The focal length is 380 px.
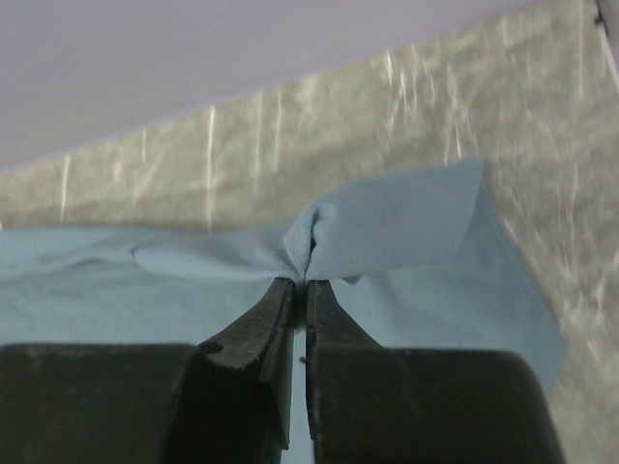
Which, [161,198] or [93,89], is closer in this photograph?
[93,89]

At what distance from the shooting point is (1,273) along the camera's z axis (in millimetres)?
353

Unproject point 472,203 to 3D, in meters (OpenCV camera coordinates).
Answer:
(0.123, -0.021, 0.302)

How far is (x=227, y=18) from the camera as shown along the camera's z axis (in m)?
0.245

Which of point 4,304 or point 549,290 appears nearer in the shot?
point 549,290

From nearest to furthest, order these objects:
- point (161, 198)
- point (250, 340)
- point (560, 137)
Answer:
1. point (250, 340)
2. point (560, 137)
3. point (161, 198)

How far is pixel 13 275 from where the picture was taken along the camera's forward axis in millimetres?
353

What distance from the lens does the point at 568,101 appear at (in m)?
0.304

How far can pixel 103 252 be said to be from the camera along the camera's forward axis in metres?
0.337

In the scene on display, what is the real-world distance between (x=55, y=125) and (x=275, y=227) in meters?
0.203

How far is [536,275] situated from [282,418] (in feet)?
0.957

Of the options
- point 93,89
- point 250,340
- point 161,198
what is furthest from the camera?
point 161,198

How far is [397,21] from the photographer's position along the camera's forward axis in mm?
292

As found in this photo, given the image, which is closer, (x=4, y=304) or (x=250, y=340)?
(x=250, y=340)

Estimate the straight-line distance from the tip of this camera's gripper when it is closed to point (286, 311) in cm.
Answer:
5.0

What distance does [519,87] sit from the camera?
0.309m

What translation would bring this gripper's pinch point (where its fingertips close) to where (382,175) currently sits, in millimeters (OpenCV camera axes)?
(59, -64, 166)

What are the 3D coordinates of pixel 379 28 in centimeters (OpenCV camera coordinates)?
(4.9, -15.7, 29.4)

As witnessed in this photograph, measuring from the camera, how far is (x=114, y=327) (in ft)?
1.131

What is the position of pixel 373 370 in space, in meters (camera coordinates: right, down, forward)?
(0.005, 0.012, 0.032)

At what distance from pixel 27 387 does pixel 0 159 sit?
1.371 ft

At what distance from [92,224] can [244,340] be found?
1.104 feet

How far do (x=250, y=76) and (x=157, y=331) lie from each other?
0.237 meters

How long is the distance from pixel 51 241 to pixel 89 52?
188 mm

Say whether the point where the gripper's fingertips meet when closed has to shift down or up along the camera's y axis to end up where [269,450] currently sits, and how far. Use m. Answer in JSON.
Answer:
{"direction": "down", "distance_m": 0.024}

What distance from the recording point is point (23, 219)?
14.25 inches

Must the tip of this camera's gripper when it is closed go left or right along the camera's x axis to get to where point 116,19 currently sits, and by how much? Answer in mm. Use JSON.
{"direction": "left", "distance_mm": 113}
